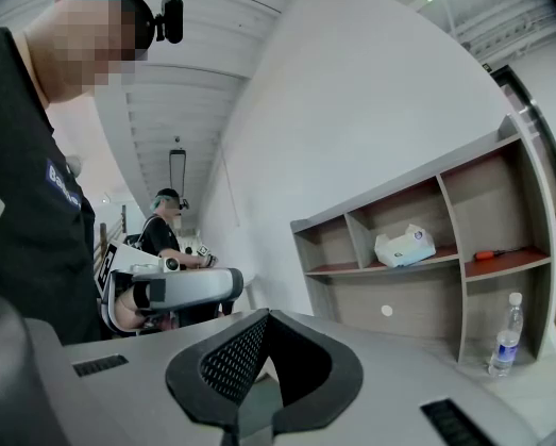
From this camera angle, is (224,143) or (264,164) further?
(224,143)

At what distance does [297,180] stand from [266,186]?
0.343m

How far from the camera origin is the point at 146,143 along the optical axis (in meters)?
1.575

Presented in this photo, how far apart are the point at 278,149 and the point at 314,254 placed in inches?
28.23

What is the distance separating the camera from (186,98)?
128.4cm

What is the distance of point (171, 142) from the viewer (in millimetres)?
1757

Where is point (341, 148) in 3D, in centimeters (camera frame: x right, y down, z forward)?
(28.5, -33.1, 65.8)

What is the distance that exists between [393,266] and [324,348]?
447mm

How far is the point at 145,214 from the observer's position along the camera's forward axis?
2829 mm

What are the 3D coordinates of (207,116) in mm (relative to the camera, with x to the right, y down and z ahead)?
(-817, -1272, 1613)

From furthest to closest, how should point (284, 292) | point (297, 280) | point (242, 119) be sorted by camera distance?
point (242, 119) → point (284, 292) → point (297, 280)

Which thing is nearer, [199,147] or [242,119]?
[242,119]

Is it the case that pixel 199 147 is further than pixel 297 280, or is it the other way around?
pixel 199 147

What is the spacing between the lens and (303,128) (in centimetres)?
82.0

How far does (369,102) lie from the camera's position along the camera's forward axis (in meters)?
0.510

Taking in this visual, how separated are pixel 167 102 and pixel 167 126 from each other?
33.6 centimetres

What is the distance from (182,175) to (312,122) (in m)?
1.953

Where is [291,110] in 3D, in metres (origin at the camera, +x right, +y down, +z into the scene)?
(0.090, -0.687, 0.868)

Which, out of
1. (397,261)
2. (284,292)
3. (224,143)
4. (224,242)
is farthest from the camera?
(224,242)

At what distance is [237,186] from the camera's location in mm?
1654

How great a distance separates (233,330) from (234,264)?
2128 millimetres

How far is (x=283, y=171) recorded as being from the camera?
1.021 metres

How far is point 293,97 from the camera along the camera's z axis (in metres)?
0.834
